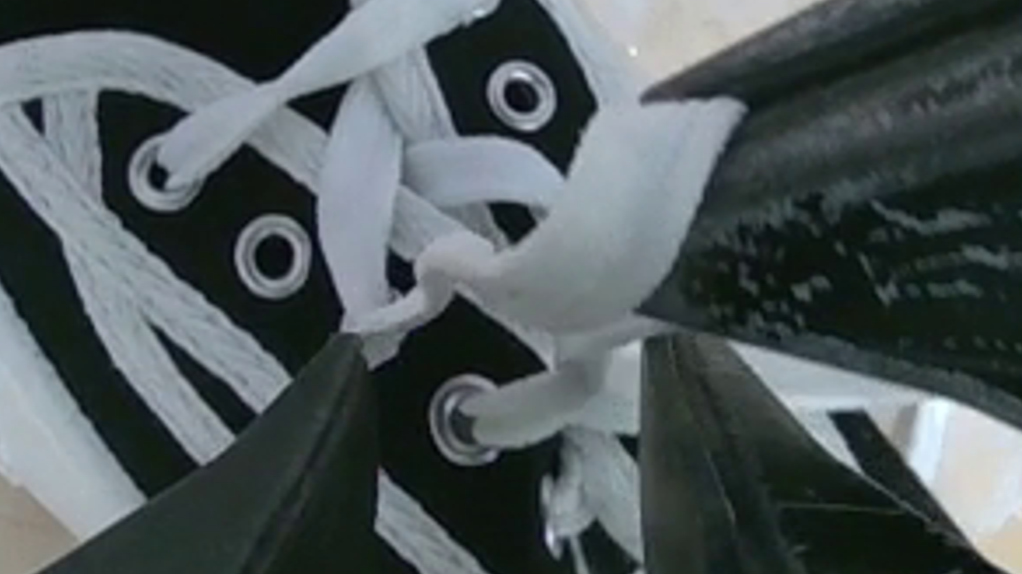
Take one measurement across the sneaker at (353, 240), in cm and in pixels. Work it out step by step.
True span ≈ 8.9 cm
Edge pixels: (58, 517), (587, 22)
Span in pixels = sqrt((587 - 58)^2 + (517 - 22)^2) = 724 px
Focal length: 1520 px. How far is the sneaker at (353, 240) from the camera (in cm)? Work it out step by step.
Distance from the camera = focal length * true span / span in pixels = 1520 * 8.9 / 724 = 18.7 cm
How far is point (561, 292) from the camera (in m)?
0.118
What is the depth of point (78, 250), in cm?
16.9
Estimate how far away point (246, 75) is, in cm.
17.6
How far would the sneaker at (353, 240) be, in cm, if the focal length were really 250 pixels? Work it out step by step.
Distance from the camera = focal length * true span / span in pixels = 250 * 8.9 / 724 = 3.1 cm
